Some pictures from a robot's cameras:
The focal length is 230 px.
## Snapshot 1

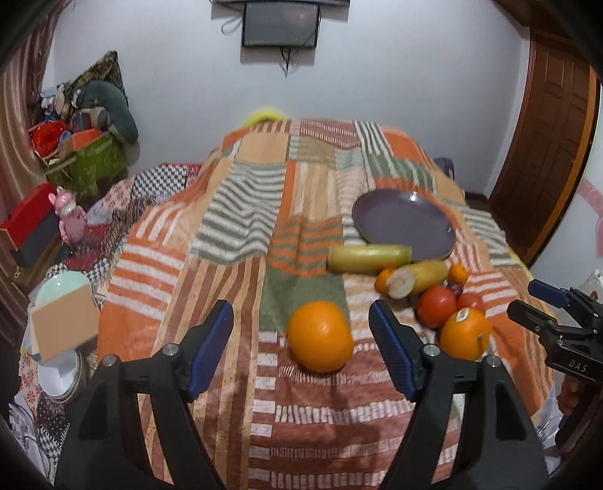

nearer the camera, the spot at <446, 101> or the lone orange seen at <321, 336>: lone orange seen at <321, 336>
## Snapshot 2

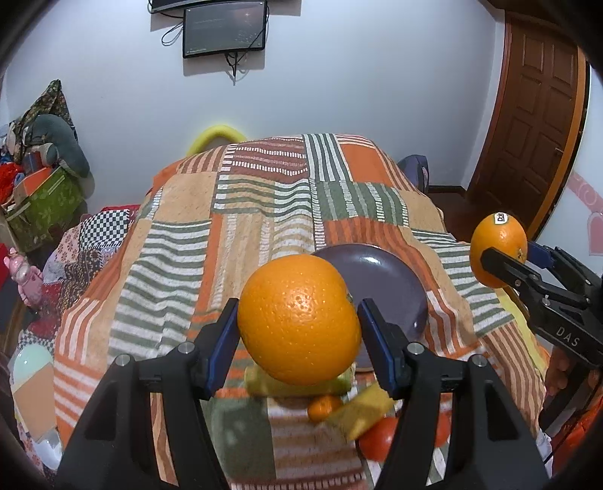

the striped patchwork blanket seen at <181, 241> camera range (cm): 36.5
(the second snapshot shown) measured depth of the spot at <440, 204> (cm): 171.4
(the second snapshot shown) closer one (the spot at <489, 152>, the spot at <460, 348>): spot at <460, 348>
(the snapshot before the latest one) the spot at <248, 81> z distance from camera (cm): 105.5
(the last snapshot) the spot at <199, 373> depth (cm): 6.5
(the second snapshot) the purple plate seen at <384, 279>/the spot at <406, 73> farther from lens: spot at <406, 73>
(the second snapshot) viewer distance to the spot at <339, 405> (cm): 18.4
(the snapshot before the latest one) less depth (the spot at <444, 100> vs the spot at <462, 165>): spot at <444, 100>
